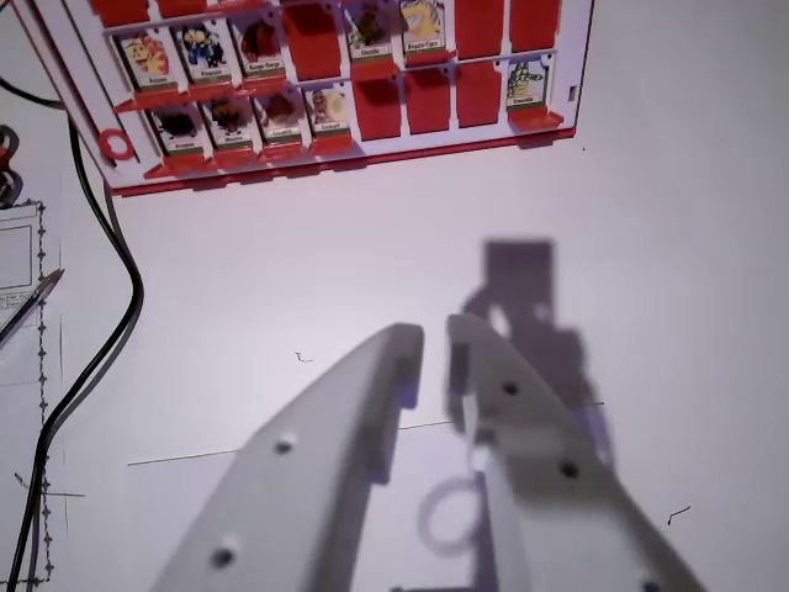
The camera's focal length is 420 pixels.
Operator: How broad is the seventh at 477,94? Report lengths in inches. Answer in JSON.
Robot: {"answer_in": 1.1}
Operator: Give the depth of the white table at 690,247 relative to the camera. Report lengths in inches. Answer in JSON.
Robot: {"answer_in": 11.1}
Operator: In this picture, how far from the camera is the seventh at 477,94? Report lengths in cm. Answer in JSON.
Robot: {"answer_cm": 26.4}
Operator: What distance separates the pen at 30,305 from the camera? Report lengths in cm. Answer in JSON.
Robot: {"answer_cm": 27.8}
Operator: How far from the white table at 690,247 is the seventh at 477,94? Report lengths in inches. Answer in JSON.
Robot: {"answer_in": 6.7}
